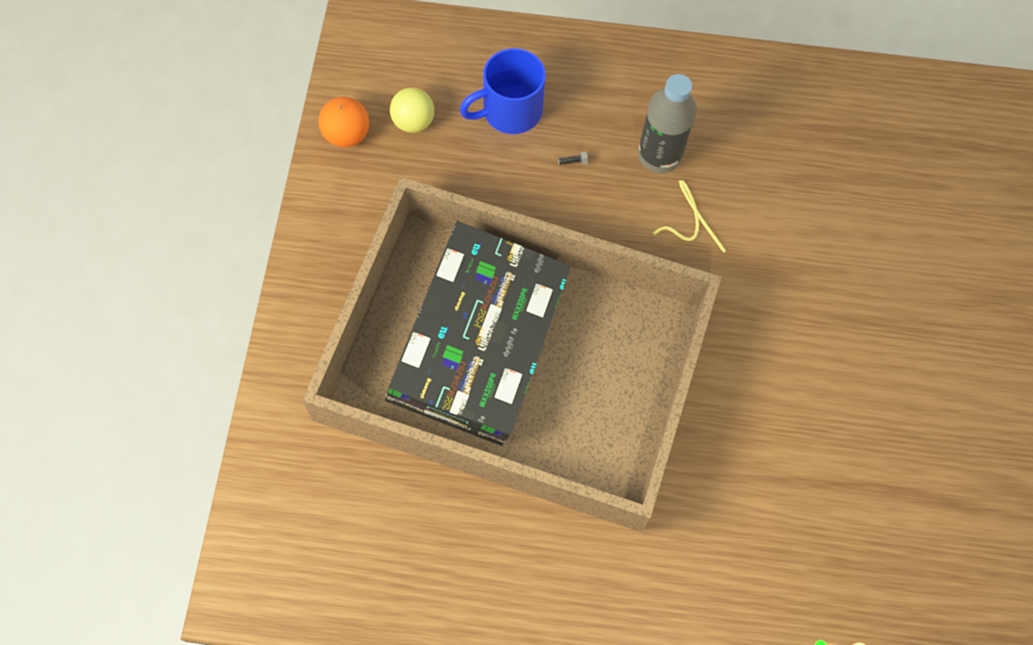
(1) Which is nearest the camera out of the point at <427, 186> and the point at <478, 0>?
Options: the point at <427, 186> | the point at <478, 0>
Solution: the point at <427, 186>
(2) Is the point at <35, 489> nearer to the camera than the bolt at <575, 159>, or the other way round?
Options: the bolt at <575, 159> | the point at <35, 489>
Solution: the bolt at <575, 159>
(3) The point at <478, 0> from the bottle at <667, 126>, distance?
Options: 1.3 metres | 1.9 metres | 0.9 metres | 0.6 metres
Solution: 1.3 metres
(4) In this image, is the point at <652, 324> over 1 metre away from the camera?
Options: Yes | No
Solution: Yes
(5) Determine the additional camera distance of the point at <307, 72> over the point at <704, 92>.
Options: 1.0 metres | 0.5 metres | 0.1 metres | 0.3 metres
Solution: 1.0 metres
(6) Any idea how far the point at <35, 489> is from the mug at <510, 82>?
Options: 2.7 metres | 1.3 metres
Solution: 1.3 metres
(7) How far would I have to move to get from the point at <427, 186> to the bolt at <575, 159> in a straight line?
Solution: 0.2 metres
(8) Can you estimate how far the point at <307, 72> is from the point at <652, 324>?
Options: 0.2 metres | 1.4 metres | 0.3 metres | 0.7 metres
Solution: 1.4 metres
